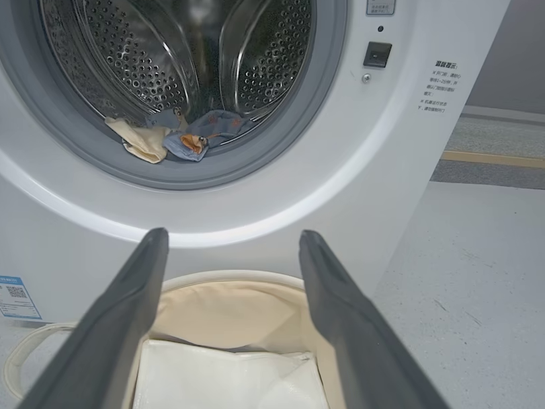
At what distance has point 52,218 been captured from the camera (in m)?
0.39

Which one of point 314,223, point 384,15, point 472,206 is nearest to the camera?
point 384,15

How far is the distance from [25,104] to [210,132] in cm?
21.2

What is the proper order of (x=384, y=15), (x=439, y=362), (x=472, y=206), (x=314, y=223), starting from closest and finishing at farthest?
(x=384, y=15), (x=314, y=223), (x=439, y=362), (x=472, y=206)

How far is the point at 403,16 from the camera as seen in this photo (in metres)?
0.30

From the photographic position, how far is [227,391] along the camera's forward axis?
0.44 m

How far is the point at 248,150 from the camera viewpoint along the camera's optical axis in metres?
0.38

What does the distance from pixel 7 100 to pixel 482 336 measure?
34.52 inches

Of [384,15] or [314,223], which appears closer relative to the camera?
[384,15]

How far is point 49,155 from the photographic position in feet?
1.18

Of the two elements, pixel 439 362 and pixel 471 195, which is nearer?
pixel 439 362

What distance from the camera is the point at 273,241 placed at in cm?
43.2

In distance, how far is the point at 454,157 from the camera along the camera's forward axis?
1.16 metres

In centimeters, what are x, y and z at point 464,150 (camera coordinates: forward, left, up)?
(116.4, -65.0, 18.4)

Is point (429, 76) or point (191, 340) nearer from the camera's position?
point (429, 76)

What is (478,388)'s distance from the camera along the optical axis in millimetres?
591

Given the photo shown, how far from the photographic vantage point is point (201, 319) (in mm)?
448

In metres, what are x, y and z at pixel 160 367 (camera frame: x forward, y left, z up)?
(0.409, 0.144, -0.210)

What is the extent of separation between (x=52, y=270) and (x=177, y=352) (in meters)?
0.22

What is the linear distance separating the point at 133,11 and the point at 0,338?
0.64 metres

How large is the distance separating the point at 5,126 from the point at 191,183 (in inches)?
8.52

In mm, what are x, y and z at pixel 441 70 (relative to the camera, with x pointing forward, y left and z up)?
(318, -159, 126)

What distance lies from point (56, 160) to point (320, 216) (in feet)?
1.07
